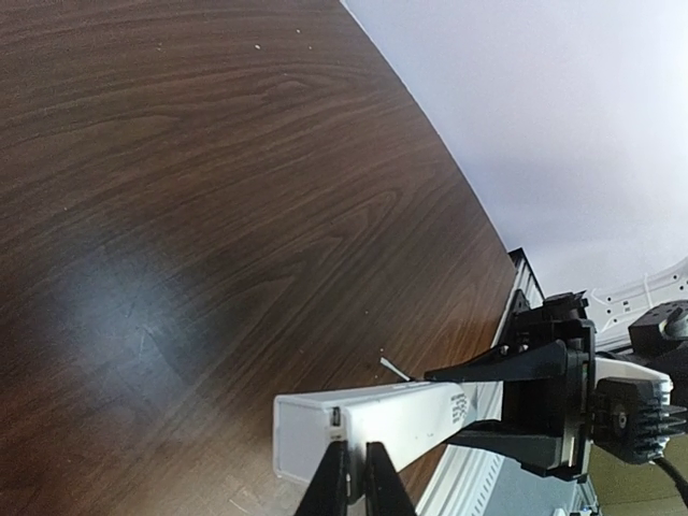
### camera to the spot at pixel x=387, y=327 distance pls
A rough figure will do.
385 mm.

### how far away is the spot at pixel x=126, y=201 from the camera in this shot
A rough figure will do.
238 mm.

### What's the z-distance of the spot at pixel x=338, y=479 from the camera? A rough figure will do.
71 mm.

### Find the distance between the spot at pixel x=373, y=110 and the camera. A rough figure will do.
522 mm.

